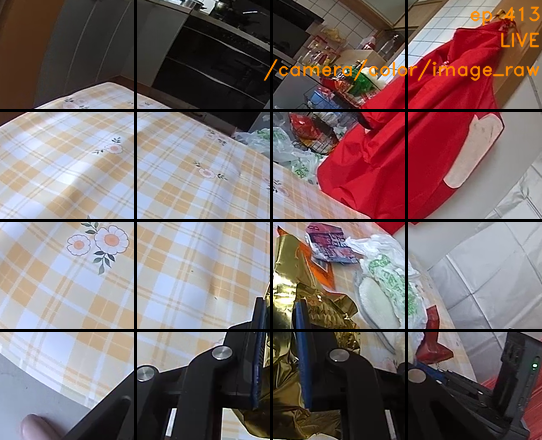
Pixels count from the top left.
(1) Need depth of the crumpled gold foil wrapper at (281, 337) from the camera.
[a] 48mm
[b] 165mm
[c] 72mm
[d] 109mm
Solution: [d]
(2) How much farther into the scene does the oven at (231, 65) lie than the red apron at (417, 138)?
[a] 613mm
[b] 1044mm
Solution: [b]
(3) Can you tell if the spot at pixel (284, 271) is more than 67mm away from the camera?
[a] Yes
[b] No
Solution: [a]
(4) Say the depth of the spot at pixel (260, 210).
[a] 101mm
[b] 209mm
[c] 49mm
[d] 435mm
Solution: [d]
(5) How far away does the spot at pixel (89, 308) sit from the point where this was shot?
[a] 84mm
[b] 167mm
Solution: [b]
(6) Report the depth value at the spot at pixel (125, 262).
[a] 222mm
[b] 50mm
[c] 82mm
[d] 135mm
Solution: [a]
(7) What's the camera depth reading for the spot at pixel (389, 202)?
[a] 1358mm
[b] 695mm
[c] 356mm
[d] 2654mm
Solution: [b]
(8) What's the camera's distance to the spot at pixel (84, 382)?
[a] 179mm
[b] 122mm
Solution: [b]
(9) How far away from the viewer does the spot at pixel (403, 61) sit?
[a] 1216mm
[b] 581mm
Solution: [a]
